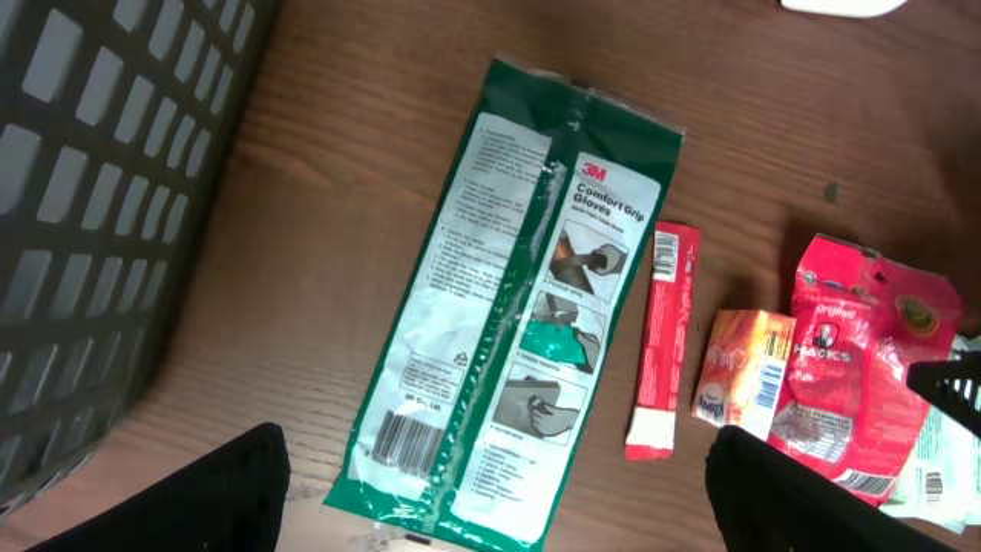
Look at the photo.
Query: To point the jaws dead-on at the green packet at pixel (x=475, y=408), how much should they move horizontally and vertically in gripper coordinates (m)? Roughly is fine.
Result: 0.01 m to the left, 0.13 m down
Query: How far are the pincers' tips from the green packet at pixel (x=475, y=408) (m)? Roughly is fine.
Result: ~0.22 m
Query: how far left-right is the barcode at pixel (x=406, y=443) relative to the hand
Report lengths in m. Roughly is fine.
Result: 0.05 m to the left
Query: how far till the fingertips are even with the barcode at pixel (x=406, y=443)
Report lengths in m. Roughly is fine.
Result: ~0.15 m
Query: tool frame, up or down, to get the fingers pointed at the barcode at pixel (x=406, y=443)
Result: down
